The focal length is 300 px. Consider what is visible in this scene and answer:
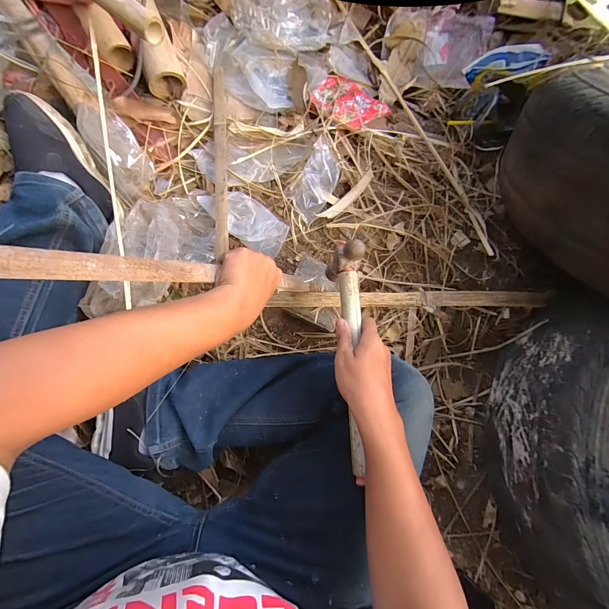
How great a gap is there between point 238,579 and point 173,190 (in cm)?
59.8

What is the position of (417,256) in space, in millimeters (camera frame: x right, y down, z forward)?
(210, -88, 565)

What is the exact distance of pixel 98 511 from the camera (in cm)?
38.0

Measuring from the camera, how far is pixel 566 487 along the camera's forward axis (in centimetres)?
34.1

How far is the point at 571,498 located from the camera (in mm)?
336

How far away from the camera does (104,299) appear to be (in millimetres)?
501

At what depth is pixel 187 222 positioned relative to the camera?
555 millimetres

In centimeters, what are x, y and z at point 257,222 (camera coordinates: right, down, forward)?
(-8.6, -15.1, 56.0)

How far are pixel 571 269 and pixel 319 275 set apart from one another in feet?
1.081

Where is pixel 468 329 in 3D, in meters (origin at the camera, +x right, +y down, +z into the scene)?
(0.298, 0.045, 0.553)

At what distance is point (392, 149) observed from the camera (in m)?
0.577

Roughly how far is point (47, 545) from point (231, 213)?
516 millimetres

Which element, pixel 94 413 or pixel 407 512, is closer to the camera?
pixel 94 413

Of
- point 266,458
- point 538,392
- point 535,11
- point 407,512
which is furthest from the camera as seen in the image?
point 535,11

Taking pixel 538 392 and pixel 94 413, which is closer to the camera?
pixel 94 413

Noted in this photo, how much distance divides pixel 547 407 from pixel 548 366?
5.5 centimetres

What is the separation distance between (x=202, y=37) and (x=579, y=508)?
3.262 feet

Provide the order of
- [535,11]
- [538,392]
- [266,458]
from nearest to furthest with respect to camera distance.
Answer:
[538,392] < [266,458] < [535,11]

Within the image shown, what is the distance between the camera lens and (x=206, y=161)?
22.85 inches

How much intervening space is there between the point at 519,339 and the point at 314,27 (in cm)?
73.6

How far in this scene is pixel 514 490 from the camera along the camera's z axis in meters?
0.405

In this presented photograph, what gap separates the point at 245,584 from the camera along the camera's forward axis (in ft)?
0.929
